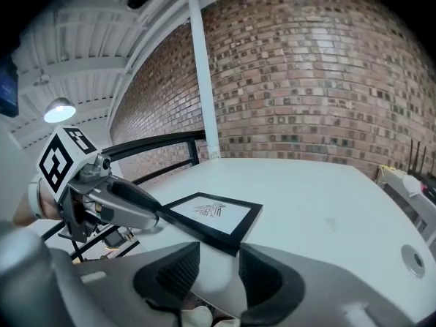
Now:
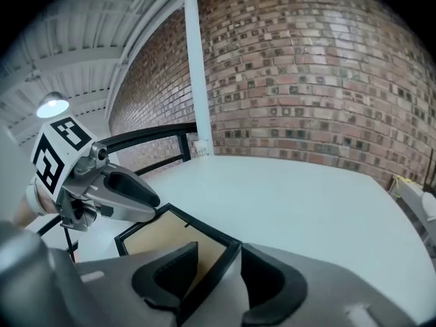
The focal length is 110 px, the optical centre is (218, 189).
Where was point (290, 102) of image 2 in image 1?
[284, 111]
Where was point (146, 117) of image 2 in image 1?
[152, 125]
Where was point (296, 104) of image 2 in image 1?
[289, 113]
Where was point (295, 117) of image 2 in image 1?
[289, 124]
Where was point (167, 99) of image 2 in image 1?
[174, 109]
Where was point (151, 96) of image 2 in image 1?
[158, 106]
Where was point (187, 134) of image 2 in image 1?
[195, 141]
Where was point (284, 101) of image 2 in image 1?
[279, 111]
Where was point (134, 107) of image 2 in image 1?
[139, 115]
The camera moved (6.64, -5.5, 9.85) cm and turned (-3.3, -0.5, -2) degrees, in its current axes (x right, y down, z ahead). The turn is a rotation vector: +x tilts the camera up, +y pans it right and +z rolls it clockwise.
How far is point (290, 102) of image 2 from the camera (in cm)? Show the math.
In image 1: (284, 111)
Lens distortion: too large to triangulate
Depth by eye ≈ 43.9 cm
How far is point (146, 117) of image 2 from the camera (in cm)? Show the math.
In image 1: (152, 125)
Lens distortion: too large to triangulate
Depth by eye ≈ 121.6 cm
